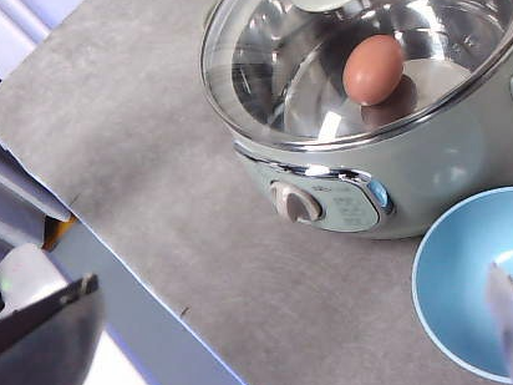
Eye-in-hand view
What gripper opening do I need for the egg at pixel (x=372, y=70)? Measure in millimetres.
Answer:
44 mm
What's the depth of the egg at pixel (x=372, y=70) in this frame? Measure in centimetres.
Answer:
41.3 cm
